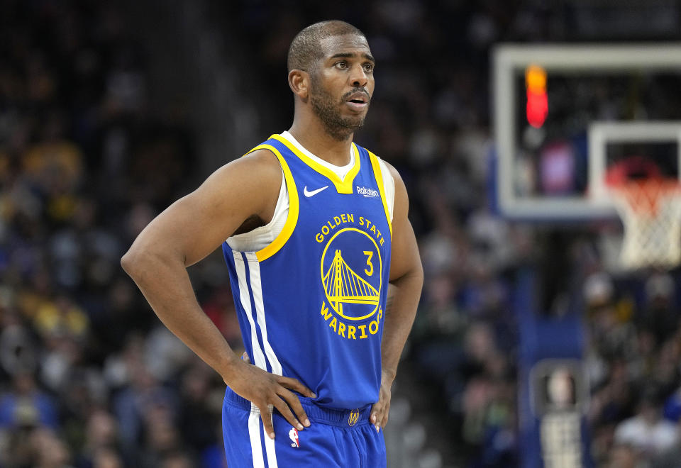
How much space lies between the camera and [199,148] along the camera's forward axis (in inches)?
1254

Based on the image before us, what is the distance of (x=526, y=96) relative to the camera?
63.3 ft

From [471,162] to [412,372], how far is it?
5305 mm

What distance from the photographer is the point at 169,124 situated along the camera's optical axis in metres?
31.3

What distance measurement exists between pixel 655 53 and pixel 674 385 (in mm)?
5658

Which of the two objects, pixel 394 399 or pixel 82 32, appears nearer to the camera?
pixel 394 399

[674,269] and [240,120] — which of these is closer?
[674,269]

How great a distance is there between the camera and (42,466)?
62.5 feet

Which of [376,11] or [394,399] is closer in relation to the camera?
[394,399]

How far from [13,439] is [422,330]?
7.11 metres

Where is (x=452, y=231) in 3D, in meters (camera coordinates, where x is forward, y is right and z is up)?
(27.98, 1.43, 0.03)

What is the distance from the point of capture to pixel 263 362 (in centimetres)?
793

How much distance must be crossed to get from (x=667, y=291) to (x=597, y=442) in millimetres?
2848

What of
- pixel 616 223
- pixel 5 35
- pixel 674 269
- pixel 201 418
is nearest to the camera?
pixel 616 223

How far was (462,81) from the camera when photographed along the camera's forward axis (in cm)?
3328

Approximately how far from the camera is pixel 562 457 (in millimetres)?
20906

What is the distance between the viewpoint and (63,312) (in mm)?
23766

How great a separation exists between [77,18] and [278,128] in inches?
133

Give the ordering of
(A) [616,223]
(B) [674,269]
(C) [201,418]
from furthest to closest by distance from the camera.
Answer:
(B) [674,269] > (C) [201,418] > (A) [616,223]

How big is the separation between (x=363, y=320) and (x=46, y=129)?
2082 cm

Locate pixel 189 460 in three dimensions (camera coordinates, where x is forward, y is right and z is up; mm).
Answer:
(20500, -1411, -2121)

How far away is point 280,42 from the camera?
33719 mm

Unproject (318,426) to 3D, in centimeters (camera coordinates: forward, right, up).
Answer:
(780, -8, -69)
